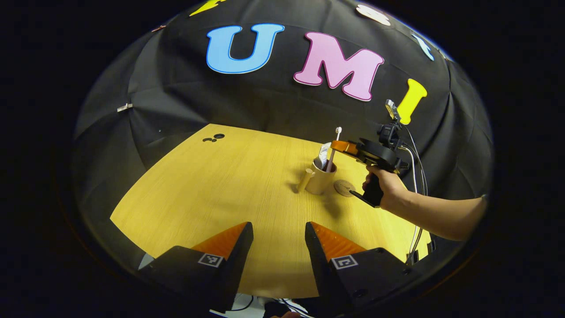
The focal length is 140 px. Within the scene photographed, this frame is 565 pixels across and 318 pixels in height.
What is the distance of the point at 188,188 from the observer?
0.329 m

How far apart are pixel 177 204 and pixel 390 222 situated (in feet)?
2.141

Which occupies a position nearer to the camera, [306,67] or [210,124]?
[306,67]

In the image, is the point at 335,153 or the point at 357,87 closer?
the point at 357,87

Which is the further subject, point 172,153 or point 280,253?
point 172,153

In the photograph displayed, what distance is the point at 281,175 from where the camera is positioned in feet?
1.540

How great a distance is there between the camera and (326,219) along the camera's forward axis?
0.338m

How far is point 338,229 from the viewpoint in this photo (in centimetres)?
31.0

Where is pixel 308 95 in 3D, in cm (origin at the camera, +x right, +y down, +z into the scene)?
(11.9, -32.7, 54.3)

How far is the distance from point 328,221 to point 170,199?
431 millimetres

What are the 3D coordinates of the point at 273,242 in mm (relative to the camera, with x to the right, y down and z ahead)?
(-16, 199, 262)

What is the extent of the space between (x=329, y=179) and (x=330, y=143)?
0.114 meters

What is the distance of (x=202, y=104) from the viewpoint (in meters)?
0.581

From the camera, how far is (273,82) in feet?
1.679

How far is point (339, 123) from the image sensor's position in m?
0.611

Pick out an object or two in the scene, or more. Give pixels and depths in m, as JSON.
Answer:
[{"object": "wooden desktop", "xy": [212, 185], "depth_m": 0.365}, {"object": "cup", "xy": [321, 177], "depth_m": 0.385}]

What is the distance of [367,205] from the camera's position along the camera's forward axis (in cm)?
40.0

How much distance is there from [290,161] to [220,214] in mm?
346
